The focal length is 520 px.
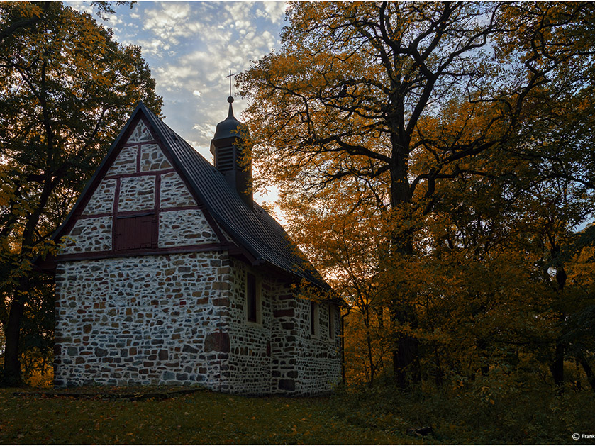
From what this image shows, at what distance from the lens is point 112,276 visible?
13995mm

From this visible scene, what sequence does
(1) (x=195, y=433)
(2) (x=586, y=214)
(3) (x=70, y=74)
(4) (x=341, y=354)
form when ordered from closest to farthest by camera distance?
(1) (x=195, y=433) < (3) (x=70, y=74) < (2) (x=586, y=214) < (4) (x=341, y=354)

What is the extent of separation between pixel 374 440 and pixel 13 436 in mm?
5358

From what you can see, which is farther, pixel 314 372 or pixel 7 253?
pixel 314 372

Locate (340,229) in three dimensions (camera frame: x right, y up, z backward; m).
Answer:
(1.03, -0.15, -12.57)

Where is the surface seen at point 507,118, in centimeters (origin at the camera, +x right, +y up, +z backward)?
(591, 296, -1501)

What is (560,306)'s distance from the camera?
15998 millimetres

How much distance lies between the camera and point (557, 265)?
1352cm

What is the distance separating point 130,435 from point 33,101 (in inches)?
584

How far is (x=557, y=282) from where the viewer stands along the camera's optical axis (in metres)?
17.4

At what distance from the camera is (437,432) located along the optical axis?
30.9 feet

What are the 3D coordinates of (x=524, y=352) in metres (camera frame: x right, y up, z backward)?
(6.79, -3.87, -15.97)

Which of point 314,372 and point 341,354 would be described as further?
point 341,354

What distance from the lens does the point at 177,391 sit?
1144 cm

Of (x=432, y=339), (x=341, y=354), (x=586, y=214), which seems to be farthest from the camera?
(x=341, y=354)

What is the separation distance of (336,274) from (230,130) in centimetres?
1030

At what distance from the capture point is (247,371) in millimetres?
13873

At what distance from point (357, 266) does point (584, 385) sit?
44.4ft

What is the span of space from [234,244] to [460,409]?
249 inches

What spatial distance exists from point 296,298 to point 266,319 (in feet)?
3.86

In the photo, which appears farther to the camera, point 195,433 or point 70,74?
point 70,74

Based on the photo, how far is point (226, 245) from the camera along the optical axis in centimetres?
1320

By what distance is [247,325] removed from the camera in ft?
46.4
